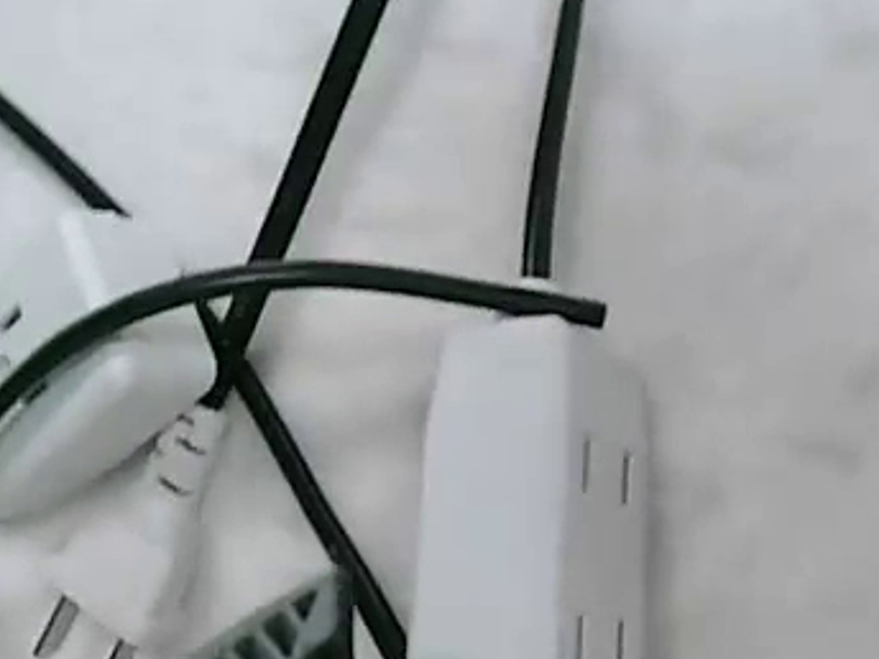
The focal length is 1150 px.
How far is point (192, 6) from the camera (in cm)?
19.9
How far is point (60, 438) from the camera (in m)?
0.195
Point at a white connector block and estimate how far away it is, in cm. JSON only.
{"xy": [530, 591], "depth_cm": 15.3}
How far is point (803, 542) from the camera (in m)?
0.169
